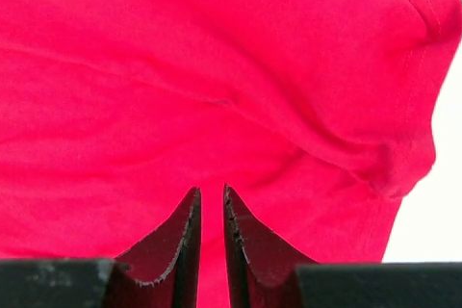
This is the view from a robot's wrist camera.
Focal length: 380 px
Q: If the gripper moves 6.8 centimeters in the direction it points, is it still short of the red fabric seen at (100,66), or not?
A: yes
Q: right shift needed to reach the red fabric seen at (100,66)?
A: no
